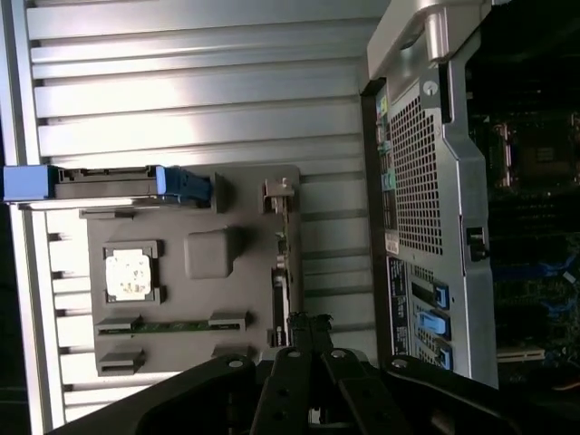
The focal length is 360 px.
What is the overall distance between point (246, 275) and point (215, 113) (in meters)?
0.169

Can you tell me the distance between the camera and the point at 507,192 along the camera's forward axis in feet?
1.160

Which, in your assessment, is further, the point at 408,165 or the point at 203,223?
the point at 203,223

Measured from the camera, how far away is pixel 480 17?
20.4 centimetres

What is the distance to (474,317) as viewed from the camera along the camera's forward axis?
20.6 cm

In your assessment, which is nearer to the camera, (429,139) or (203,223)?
(429,139)

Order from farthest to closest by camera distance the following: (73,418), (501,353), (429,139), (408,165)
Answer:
(73,418) > (501,353) > (408,165) > (429,139)

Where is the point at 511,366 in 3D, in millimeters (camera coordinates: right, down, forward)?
(226, 147, 358)

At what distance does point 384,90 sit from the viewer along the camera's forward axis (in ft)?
1.062

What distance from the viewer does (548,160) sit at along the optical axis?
0.353 metres

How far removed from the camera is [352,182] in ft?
1.214

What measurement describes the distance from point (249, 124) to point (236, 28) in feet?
0.327

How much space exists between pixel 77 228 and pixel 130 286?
0.087 m

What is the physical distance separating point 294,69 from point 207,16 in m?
0.105

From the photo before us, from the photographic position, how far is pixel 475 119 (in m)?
0.352

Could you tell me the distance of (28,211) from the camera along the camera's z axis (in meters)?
0.367

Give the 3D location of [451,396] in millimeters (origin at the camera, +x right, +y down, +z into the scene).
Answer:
(40, 43, 87)

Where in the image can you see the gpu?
(279, 272)
